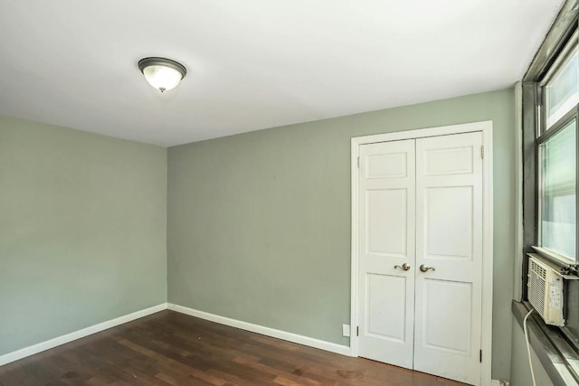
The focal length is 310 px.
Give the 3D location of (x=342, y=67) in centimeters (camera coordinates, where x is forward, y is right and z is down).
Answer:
(206, 36, -85)

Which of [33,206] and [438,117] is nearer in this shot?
[438,117]

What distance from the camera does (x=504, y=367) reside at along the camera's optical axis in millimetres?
2395

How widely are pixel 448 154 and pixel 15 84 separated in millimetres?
3471

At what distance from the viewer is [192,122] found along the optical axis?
3.35m

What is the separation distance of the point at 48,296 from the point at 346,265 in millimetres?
3212

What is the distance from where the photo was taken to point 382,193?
9.61 feet

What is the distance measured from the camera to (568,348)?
156 centimetres

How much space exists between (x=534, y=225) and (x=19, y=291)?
184 inches

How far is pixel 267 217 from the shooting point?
3.63 m

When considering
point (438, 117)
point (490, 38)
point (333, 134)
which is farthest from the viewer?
point (333, 134)

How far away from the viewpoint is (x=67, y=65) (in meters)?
1.99

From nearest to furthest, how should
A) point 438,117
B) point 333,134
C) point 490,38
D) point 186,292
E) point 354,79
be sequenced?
point 490,38 → point 354,79 → point 438,117 → point 333,134 → point 186,292

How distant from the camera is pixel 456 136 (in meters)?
2.61

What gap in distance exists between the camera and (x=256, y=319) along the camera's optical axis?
366 cm

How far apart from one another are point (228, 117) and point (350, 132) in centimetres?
127

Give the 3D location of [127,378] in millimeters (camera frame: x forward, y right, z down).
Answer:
(2691, -1429, 1632)

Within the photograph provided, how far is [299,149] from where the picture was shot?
11.2 feet

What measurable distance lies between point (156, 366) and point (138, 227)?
1.95 m

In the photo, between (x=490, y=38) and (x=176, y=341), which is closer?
(x=490, y=38)

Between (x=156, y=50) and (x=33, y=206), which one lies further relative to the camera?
(x=33, y=206)

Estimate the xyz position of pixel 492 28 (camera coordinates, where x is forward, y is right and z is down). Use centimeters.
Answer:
(161, 107, -87)

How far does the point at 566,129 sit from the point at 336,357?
8.55ft
